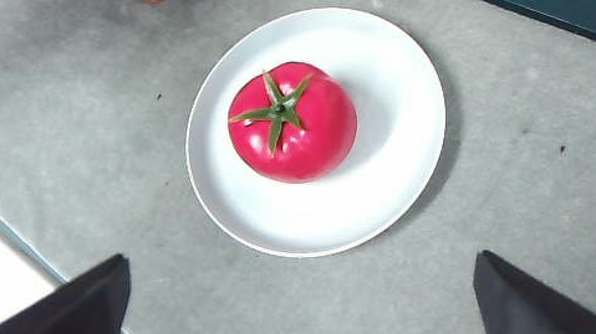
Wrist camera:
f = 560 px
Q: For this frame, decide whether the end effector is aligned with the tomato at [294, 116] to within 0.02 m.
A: Nope
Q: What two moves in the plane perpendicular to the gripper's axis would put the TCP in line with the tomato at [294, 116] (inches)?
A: It's 0.2 in left and 1.6 in down.
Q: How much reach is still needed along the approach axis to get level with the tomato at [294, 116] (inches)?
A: I'd say 8.7 in.
